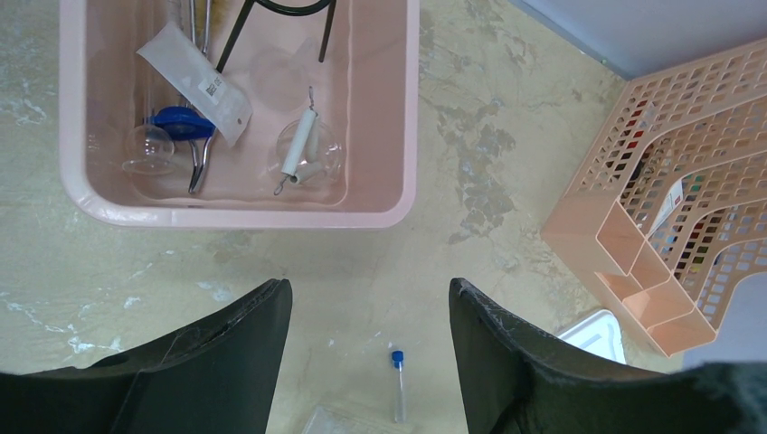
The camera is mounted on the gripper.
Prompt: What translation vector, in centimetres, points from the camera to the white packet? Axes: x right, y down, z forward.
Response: [-17.1, -13.1, 29.8]

